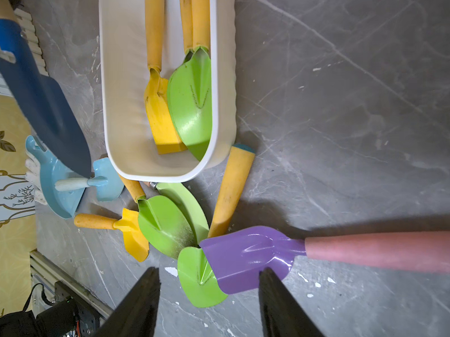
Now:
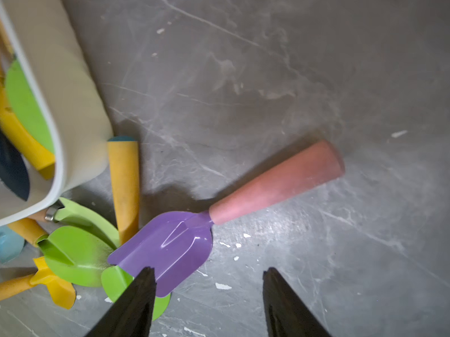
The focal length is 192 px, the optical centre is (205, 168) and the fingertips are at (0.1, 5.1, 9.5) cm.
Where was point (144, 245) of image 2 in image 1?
[229, 243]
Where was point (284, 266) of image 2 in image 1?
[362, 329]
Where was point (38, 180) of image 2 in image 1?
[155, 152]
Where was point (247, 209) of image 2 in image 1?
[351, 259]
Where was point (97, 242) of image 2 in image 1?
[183, 220]
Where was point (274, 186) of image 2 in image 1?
[395, 252]
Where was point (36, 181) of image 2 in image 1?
[154, 152]
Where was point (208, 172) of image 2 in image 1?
[313, 205]
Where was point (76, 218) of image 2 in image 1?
[171, 193]
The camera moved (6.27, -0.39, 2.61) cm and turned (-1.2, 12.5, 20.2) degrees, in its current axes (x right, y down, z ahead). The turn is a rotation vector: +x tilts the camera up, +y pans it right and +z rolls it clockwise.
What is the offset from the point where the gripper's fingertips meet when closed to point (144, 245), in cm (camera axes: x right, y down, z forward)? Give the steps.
In image 1: (229, 243)
Lens distortion: small
With the camera's turn undone = (229, 243) rotated by (1.2, -12.5, -20.2) degrees = (211, 232)
Shift in x = 211 - 144 = 67 px
Pixels from centre = 211 - 205 = 6 px
Depth = (focal length * move right - pixels from centre * move ahead) / shift = (192 * 6.27 - 6 * 2.61) / 67 = (1203.84 - 15.66) / 67 = 1188.18 / 67 = 17.7 cm
Right of the camera ≈ -5.6 cm
Down from the camera ≈ 6.6 cm
Offset = (right, down, depth) - fingertips = (-5.6, 6.6, 17.7) - (0.1, 5.1, 9.5) = (-5.7, 1.5, 8.2) cm
Between the fingers? no
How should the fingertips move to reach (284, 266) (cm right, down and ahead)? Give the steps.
In image 1: (362, 329)
Lens distortion: small
With the camera's turn undone = (362, 329) rotated by (1.2, -12.5, -20.2) degrees = (336, 252)
Shift in x = 336 - 284 = 52 px
Pixels from centre = 336 - 205 = 131 px
Depth = (focal length * move right - pixels from centre * move ahead) / shift = (192 * 6.27 - 131 * 2.61) / 52 = (1203.84 - 341.91) / 52 = 861.93 / 52 = 16.6 cm
Right of the camera ≈ 6.8 cm
Down from the camera ≈ 7.9 cm
Offset = (right, down, depth) - fingertips = (6.8, 7.9, 16.6) - (0.1, 5.1, 9.5) = (6.7, 2.8, 7.1) cm
Between the fingers? no
